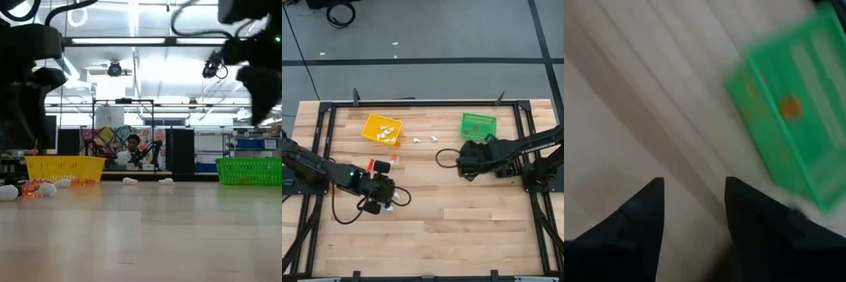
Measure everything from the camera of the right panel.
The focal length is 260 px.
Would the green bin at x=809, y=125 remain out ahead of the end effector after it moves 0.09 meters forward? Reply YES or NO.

YES

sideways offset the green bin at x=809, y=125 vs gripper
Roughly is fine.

I'd say 14 centimeters to the right.

